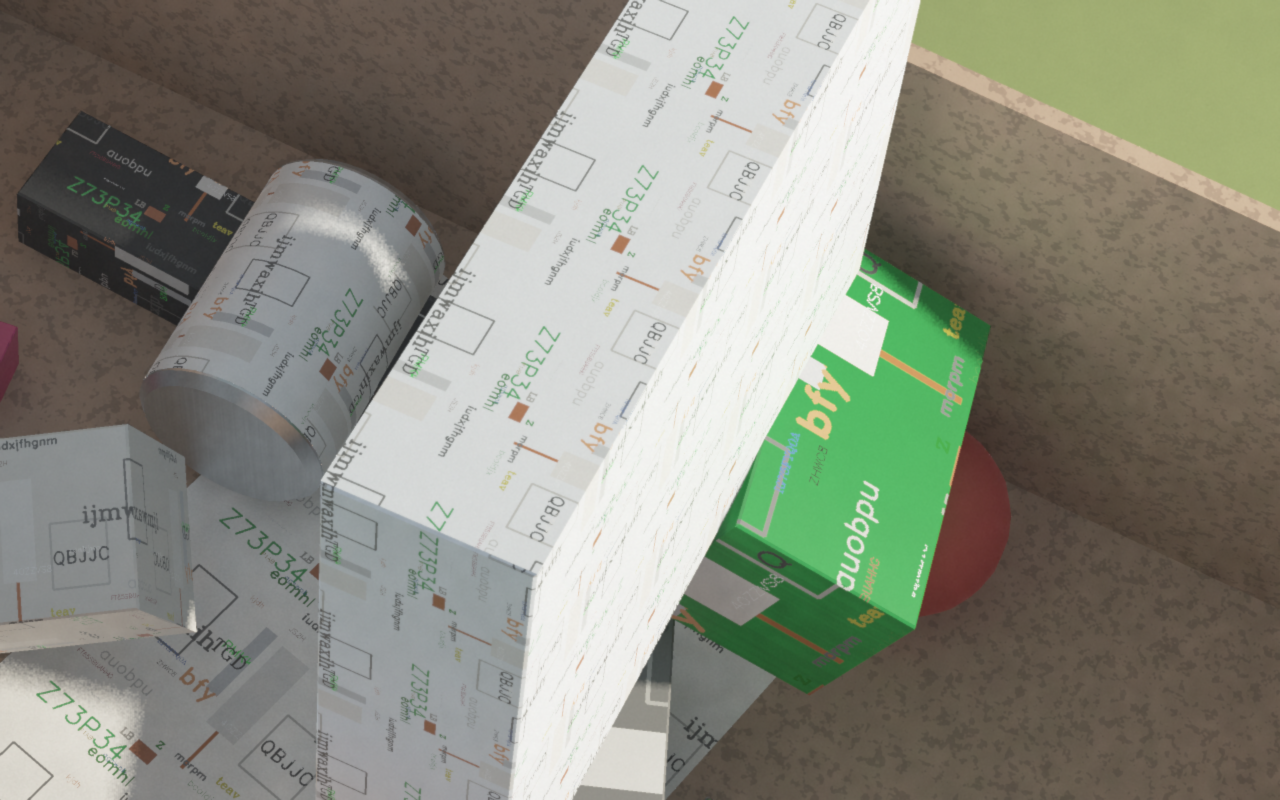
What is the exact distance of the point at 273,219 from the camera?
1197mm

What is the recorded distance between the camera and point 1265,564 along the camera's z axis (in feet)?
4.059

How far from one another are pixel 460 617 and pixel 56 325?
1.467 ft

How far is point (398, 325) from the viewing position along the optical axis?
1.204m

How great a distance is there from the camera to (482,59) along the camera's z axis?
3.903 feet

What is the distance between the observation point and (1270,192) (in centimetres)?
253.2

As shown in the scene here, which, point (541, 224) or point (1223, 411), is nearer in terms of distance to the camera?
point (541, 224)

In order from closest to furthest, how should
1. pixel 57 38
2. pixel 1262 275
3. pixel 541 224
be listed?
pixel 541 224 → pixel 1262 275 → pixel 57 38

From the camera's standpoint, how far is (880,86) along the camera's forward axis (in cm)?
101.2

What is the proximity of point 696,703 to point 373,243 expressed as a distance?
206 millimetres

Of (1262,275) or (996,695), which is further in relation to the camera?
(996,695)

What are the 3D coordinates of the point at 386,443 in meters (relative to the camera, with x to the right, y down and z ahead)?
(-0.064, 0.011, 0.826)

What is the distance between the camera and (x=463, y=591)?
0.826 meters

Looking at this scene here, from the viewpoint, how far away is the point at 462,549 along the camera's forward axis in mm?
812

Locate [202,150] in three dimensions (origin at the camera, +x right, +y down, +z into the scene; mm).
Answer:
(-172, -98, 1286)

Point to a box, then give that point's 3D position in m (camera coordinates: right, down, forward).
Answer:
[845, 488], at (0.068, 0.029, 1.083)

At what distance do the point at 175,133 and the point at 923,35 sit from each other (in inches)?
52.85

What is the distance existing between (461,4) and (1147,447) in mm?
299
